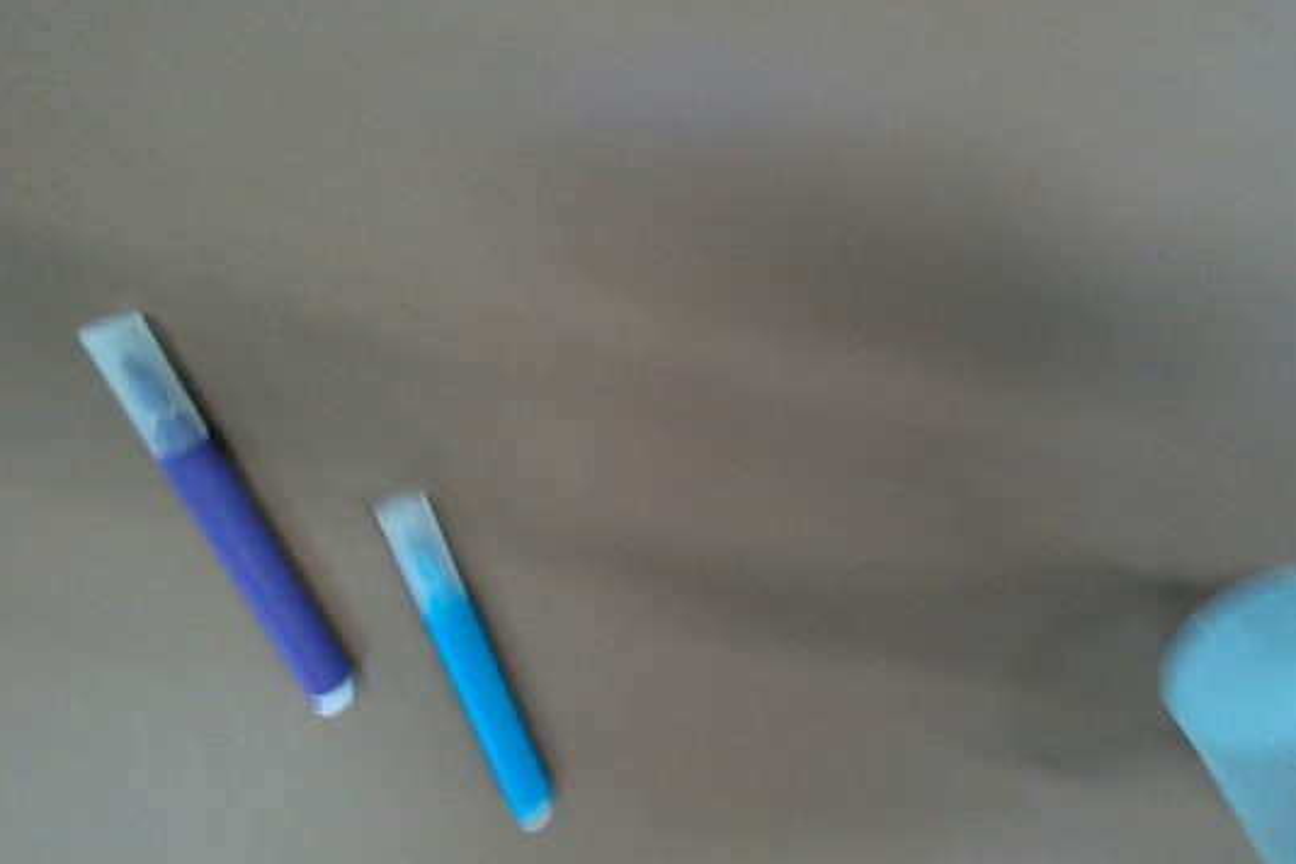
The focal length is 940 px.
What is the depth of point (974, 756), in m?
0.350
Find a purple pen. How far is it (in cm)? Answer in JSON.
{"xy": [134, 367], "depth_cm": 24.8}
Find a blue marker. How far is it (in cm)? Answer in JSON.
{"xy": [406, 513], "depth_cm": 28.1}
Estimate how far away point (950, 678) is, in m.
0.330
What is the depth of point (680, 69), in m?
0.224
